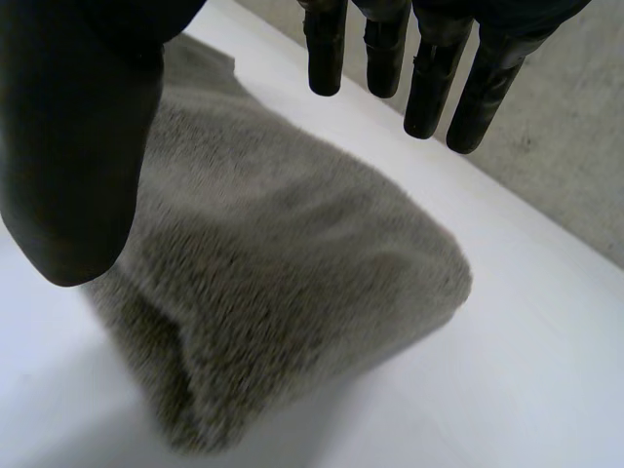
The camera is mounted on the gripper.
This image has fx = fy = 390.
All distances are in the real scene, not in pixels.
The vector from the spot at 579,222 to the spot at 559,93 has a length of 0.20 meters.
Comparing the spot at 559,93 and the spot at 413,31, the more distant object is the spot at 413,31.
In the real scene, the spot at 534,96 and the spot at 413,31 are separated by 0.23 meters, point to point.
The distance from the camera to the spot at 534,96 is 0.58 meters.
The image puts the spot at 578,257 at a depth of 0.51 meters.
